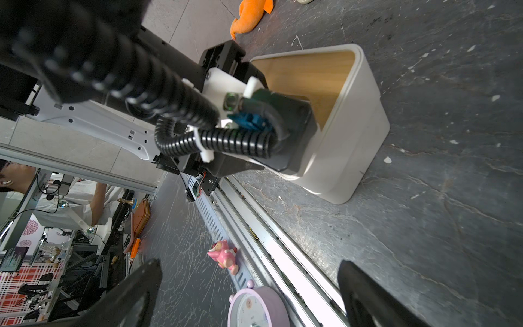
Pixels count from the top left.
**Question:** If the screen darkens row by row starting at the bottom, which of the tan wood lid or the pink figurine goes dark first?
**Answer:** the pink figurine

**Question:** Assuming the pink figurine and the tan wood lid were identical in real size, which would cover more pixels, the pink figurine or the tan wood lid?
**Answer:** the tan wood lid

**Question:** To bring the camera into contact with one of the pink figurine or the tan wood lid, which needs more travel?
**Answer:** the pink figurine

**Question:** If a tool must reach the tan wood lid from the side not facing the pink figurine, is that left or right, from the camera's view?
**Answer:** right

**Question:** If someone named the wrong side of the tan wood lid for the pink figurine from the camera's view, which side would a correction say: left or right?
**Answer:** left

